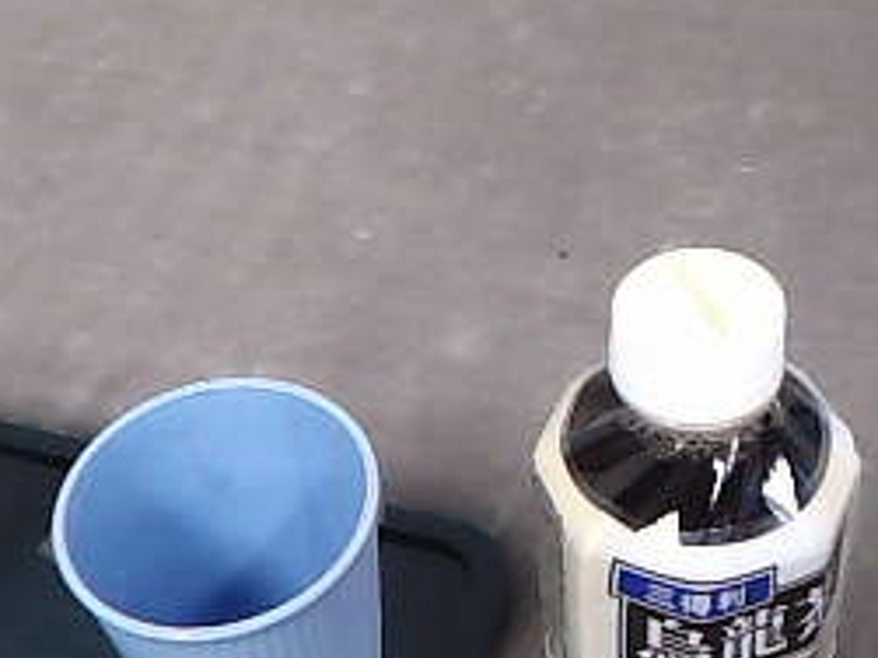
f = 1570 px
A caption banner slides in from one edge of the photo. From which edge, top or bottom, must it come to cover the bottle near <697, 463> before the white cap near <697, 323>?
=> bottom
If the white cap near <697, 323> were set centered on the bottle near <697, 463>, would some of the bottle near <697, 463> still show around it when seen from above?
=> yes
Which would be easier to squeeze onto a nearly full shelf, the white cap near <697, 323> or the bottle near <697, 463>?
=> the white cap
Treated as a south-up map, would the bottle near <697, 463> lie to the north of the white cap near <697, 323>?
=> yes
